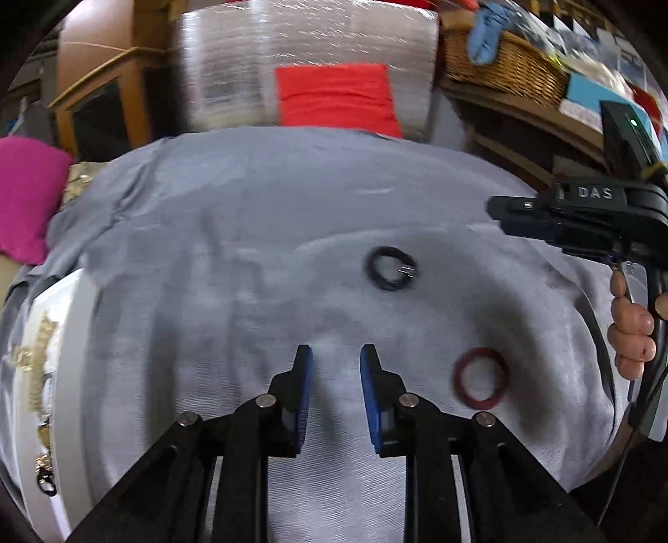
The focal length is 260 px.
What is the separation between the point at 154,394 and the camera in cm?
15.6

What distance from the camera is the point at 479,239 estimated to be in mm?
294

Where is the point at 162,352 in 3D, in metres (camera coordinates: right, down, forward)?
(-0.149, 0.057, 0.183)

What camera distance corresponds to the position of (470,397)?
0.533ft

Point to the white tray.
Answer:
(79, 376)

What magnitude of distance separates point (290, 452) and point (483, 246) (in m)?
0.314

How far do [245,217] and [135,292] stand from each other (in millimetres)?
183

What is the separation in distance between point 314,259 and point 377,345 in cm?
12.1

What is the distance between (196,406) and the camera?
0.156 metres

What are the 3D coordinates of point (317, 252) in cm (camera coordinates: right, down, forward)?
(-1.8, -3.9, 28.4)

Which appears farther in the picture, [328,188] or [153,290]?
[328,188]

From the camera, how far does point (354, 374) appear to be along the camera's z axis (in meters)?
0.182

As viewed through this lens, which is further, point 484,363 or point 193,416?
point 484,363

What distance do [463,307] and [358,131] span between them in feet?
2.089

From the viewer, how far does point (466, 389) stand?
168 mm

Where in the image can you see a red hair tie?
(480, 378)

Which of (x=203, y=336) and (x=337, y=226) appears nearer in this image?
(x=203, y=336)

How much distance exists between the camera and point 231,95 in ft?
2.334

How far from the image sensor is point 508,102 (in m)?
0.474
